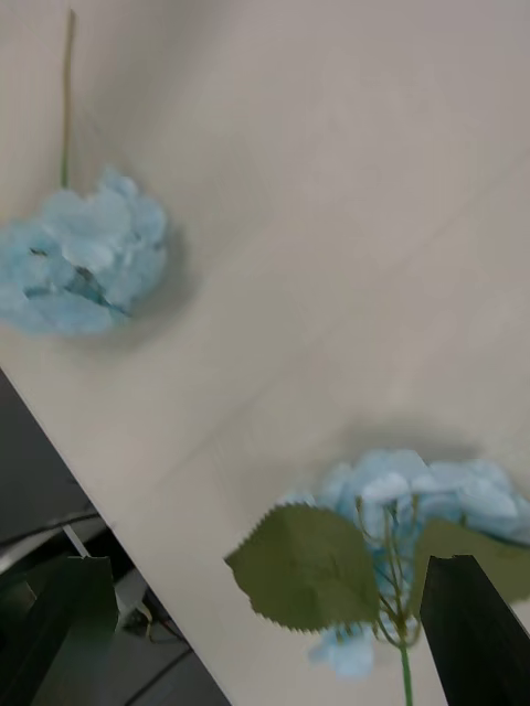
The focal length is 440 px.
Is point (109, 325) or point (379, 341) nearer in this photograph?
point (379, 341)

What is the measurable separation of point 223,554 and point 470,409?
24.3cm

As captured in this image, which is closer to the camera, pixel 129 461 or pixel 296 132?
pixel 296 132

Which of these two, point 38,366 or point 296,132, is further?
point 38,366

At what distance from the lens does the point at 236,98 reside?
1.063 ft

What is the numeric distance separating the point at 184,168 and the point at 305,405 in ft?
0.699

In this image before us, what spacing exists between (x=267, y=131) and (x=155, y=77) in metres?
0.113

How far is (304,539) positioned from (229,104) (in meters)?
0.313

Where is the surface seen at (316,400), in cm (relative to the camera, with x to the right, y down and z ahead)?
(4.3, 3.6, 33.2)

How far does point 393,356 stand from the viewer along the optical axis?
12.01 inches

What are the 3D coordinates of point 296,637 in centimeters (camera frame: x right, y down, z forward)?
(3.2, 24.2, 36.8)

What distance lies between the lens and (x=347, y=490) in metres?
0.290

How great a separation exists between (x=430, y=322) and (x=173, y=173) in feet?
0.762

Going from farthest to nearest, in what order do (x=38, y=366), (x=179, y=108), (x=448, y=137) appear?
(x=38, y=366), (x=179, y=108), (x=448, y=137)

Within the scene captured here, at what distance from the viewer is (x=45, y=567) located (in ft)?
2.039

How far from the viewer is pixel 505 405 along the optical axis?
28.1 centimetres

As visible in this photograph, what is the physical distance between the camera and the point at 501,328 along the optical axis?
276 mm

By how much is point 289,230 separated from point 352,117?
8.6 centimetres

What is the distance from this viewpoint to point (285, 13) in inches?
11.89

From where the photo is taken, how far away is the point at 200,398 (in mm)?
372

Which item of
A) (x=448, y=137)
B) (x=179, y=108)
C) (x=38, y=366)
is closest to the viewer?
(x=448, y=137)

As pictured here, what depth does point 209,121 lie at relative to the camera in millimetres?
335

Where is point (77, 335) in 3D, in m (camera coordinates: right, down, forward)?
(-0.175, -0.018, 0.418)
